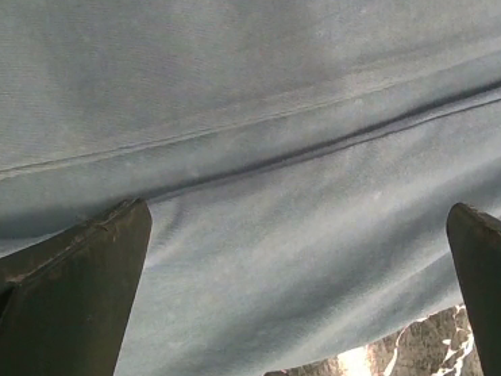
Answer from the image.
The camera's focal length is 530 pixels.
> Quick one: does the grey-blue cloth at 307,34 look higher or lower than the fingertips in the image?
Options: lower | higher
higher
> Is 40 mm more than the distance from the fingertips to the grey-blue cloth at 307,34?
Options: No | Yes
No
